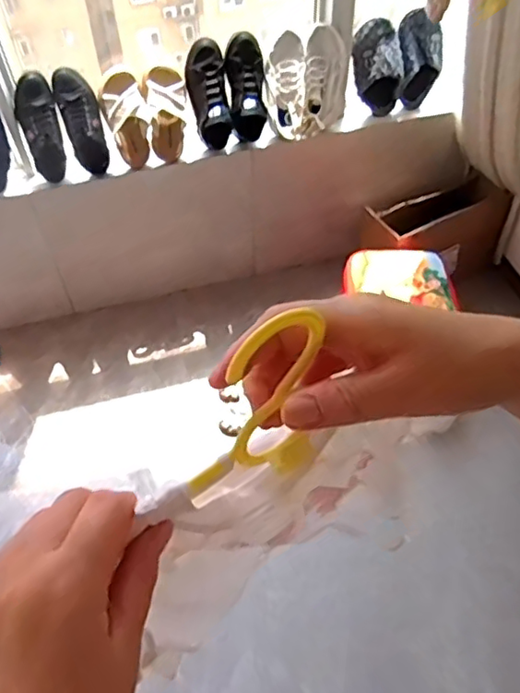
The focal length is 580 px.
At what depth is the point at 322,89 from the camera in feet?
4.81

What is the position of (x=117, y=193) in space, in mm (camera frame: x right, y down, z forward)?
(-407, -439, 1598)

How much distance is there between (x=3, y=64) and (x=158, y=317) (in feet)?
2.75

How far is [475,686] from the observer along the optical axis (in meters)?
1.29

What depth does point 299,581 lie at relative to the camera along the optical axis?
4.535 ft

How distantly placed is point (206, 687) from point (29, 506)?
0.62 metres

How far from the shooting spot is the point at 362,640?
4.387ft

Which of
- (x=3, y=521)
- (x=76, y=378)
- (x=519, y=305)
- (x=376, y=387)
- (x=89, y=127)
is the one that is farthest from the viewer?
(x=519, y=305)

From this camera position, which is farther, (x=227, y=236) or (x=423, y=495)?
(x=227, y=236)

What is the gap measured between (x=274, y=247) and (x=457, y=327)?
1573 millimetres

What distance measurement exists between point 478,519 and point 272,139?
41.53 inches

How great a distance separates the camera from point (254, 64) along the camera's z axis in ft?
4.53

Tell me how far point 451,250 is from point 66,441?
49.73 inches

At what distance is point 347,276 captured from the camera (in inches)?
62.34

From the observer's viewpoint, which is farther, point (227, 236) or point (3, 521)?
point (227, 236)

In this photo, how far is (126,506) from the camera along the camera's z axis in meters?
0.28

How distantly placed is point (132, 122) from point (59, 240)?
418 mm

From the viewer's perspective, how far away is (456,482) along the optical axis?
4.788 feet

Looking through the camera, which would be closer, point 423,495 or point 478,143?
point 423,495

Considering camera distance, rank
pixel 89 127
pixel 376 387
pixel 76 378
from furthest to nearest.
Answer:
1. pixel 76 378
2. pixel 89 127
3. pixel 376 387

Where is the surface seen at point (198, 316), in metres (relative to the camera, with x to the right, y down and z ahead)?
(-0.193, -0.097, 1.798)

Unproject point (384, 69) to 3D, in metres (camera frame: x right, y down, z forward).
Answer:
(0.324, -0.728, 1.491)

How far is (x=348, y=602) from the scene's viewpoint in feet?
4.49
